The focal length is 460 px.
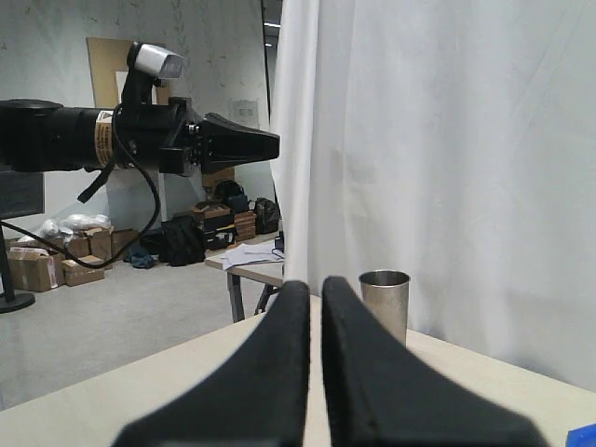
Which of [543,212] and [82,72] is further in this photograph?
[82,72]

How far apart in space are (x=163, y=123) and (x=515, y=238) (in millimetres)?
567

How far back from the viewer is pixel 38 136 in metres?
0.435

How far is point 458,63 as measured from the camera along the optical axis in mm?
732

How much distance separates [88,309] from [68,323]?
241 millimetres

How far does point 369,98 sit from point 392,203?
0.208 m

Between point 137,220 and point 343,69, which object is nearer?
point 343,69

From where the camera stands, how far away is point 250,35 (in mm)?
5057

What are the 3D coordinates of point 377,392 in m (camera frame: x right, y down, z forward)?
(0.011, 0.026, 0.064)

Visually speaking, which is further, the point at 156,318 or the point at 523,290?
the point at 156,318

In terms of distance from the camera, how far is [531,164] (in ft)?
2.227

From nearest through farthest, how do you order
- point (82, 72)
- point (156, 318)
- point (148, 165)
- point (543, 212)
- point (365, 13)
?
point (148, 165) → point (543, 212) → point (365, 13) → point (156, 318) → point (82, 72)

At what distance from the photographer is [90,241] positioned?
160.20 inches

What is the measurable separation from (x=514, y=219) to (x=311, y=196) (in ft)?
1.513

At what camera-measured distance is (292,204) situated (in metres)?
1.052

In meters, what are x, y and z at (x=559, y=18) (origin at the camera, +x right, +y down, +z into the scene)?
(0.347, -0.248, 0.613)

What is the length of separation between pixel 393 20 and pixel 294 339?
82.5 centimetres

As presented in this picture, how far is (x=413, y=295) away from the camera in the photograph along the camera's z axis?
0.905m

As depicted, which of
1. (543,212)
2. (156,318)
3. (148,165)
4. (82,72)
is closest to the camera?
(148,165)

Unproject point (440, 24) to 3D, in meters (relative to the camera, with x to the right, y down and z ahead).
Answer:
(0.232, -0.290, 0.743)

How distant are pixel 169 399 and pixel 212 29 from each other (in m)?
4.637

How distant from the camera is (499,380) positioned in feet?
2.424

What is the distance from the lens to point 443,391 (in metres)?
0.065
